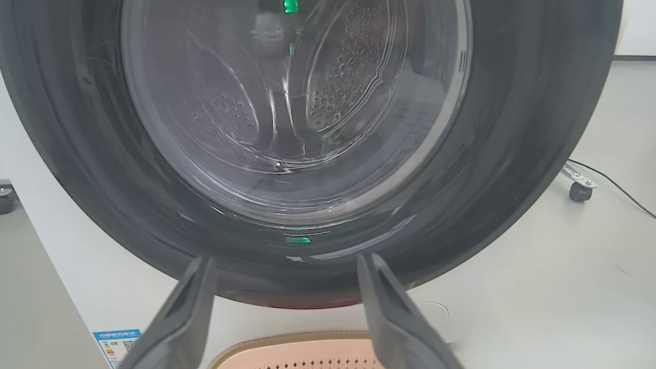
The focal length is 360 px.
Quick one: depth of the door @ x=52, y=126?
That's 11 inches.
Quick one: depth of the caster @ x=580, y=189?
That's 42 inches.
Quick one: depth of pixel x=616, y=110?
That's 72 inches.
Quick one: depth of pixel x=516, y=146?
That's 13 inches.
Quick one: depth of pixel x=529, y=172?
That's 13 inches.
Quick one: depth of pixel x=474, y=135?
That's 14 inches.
